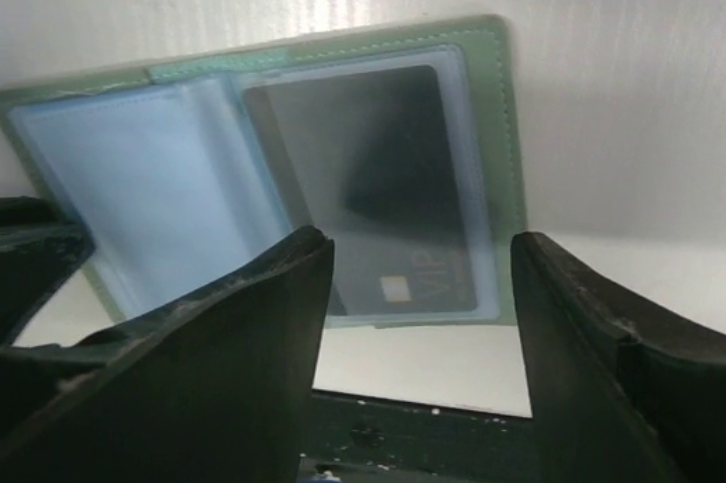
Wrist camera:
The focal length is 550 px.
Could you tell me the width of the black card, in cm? 5.4
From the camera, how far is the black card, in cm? 16.0
